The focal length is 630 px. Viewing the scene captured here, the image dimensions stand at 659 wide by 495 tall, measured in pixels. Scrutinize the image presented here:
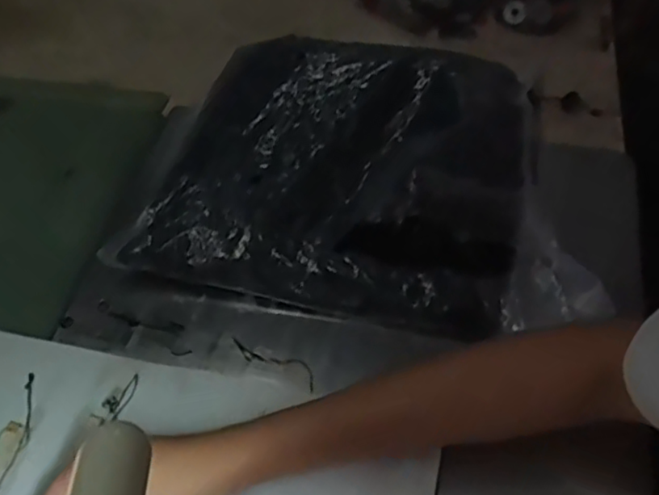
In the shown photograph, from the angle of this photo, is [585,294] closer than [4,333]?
Yes

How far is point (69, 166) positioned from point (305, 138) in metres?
0.213

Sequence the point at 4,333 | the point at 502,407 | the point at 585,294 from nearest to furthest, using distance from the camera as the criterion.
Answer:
the point at 502,407 < the point at 585,294 < the point at 4,333

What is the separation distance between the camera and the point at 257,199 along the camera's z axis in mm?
465

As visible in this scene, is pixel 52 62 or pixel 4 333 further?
pixel 52 62

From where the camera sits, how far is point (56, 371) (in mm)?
438

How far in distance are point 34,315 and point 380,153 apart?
29.0cm

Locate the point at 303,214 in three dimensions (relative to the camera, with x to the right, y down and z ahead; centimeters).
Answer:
(-1.9, -2.4, 46.5)

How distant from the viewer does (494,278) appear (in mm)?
424

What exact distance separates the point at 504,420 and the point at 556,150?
255 millimetres

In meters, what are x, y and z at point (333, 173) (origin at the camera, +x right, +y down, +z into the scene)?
(0.003, -0.057, 0.486)

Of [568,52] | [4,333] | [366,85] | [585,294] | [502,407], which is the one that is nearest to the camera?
[502,407]

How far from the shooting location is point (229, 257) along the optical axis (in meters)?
0.449

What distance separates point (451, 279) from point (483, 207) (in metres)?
0.059

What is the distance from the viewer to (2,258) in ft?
1.635

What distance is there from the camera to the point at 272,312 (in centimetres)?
46.0

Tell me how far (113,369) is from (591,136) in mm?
431

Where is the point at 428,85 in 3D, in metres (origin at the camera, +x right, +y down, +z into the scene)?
(0.081, -0.132, 0.518)

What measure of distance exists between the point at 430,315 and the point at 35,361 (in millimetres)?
280

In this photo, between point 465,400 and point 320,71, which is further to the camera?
point 320,71

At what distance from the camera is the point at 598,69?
1.992 ft

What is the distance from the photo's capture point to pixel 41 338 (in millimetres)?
461

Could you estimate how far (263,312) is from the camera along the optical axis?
46.1 centimetres
